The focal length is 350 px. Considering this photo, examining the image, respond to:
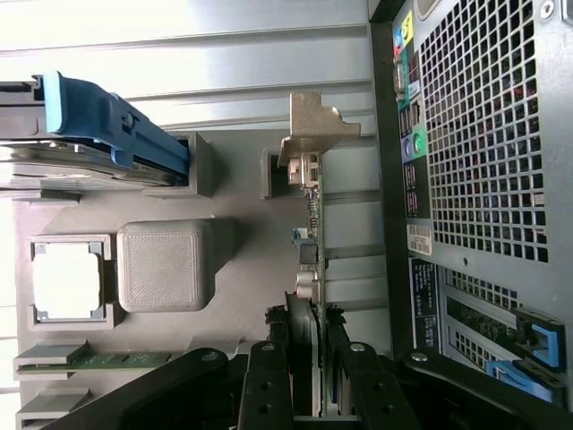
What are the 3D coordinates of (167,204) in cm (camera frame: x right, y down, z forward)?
(-8.4, -1.0, 25.0)

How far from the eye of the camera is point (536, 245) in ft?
0.393

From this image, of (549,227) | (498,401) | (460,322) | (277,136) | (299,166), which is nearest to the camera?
(498,401)

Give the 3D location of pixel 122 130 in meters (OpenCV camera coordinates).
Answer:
(-0.056, -0.031, 0.120)

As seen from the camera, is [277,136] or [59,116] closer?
[59,116]

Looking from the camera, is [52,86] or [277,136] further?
[277,136]

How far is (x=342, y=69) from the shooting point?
0.831 feet

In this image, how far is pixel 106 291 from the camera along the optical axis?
241 mm

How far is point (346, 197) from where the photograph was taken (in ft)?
0.841

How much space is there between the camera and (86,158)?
11.8 centimetres

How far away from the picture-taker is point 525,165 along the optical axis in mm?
122

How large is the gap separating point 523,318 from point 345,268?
5.47 inches

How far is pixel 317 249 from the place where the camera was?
15.3 cm

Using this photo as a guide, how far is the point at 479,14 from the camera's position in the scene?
5.56 inches

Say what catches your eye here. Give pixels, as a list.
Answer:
- gpu [309, 233]

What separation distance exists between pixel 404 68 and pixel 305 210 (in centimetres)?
11.2

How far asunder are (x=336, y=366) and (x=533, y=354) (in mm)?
71

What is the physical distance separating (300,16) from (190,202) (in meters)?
0.155
